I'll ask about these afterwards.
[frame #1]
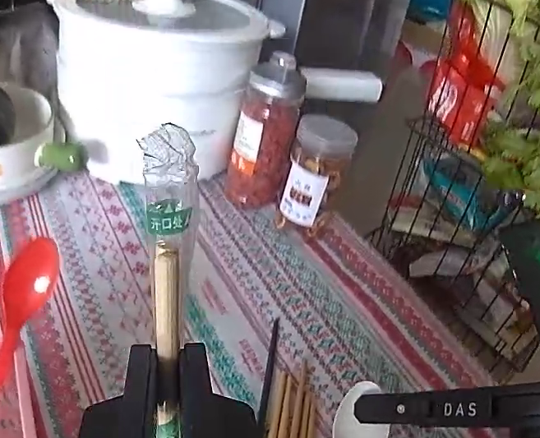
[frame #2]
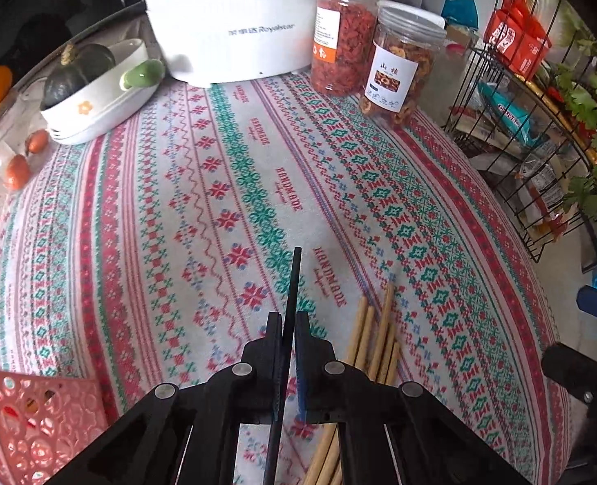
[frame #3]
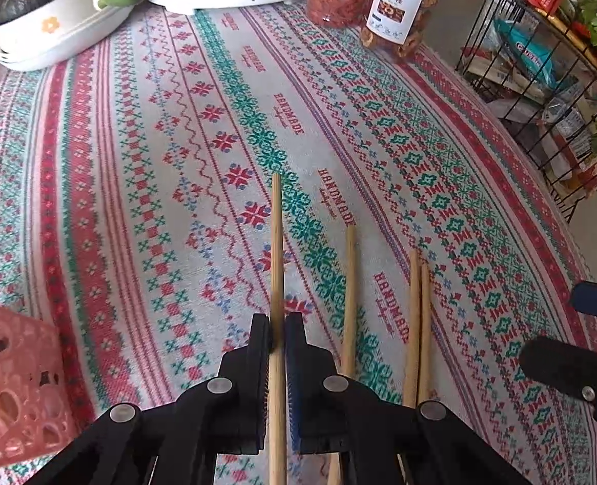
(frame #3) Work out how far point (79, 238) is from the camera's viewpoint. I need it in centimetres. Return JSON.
{"estimate_cm": 15}
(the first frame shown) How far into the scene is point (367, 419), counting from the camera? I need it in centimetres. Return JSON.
{"estimate_cm": 29}
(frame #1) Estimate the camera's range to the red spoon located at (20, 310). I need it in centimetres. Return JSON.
{"estimate_cm": 23}
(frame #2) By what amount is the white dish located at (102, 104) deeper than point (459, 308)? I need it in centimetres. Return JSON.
{"estimate_cm": 2}
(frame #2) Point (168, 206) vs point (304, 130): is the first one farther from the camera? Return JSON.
{"estimate": false}
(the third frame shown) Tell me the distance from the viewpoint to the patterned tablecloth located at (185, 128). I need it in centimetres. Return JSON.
{"estimate_cm": 19}
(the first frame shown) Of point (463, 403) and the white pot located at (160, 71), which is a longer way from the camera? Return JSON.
{"estimate": "white pot located at (160, 71)"}
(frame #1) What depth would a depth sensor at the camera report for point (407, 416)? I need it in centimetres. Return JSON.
{"estimate_cm": 25}
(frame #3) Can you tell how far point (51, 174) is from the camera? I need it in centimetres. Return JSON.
{"estimate_cm": 17}
